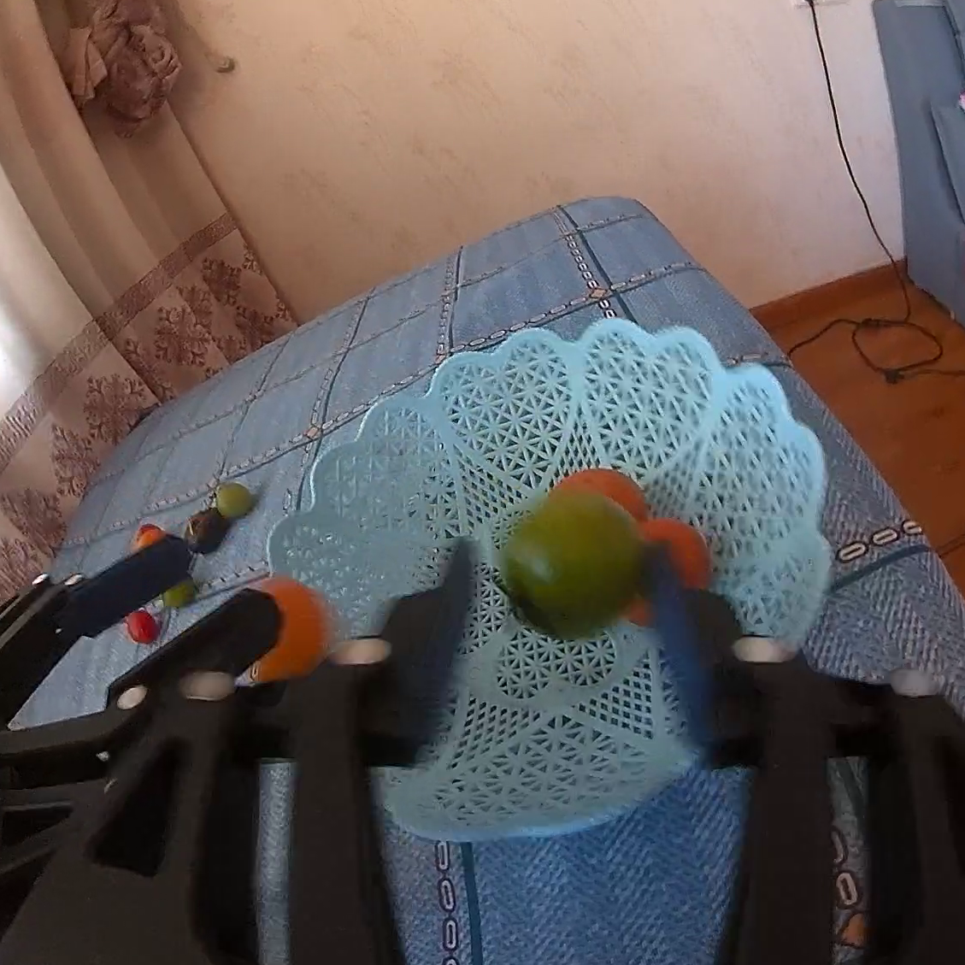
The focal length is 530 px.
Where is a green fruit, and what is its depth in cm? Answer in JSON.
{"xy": [573, 556], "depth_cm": 10.3}
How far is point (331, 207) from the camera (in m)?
1.102
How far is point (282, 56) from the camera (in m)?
0.850
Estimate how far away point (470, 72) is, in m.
0.953
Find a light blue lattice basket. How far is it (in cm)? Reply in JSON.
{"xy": [555, 734], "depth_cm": 15.0}
